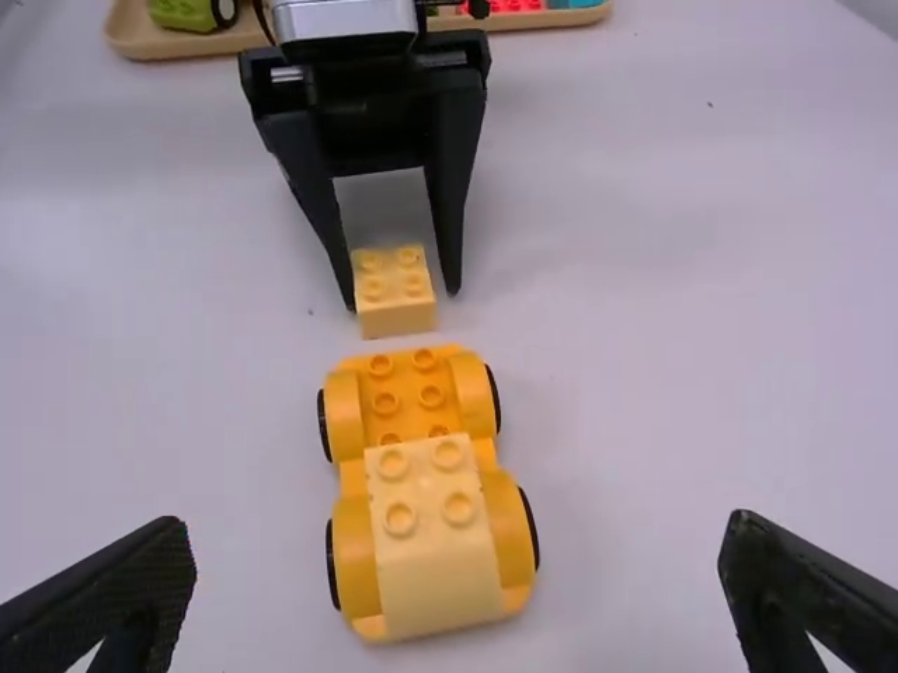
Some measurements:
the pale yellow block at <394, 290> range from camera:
23cm
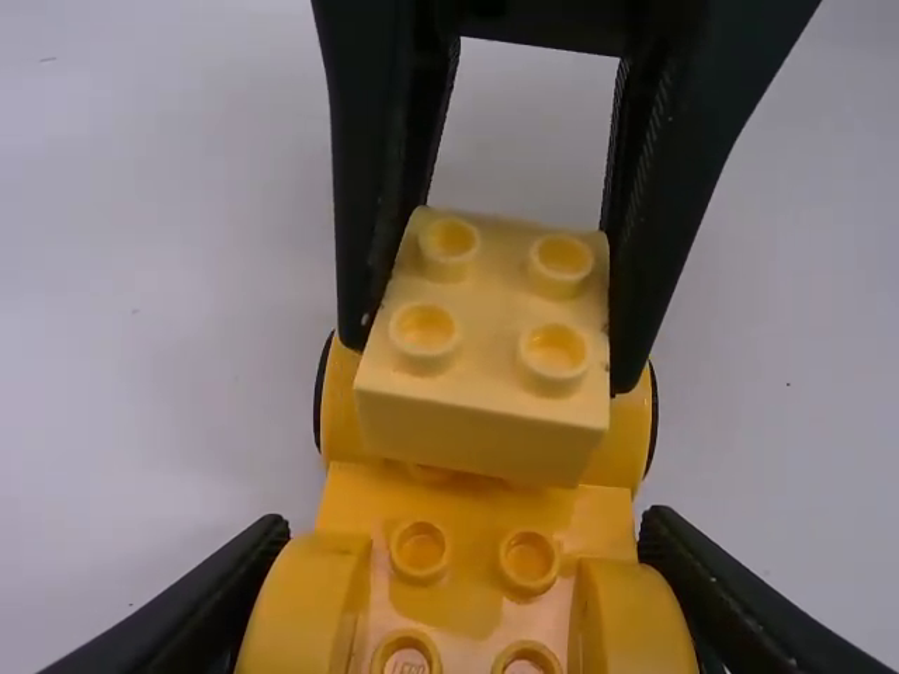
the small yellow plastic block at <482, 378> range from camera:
7cm
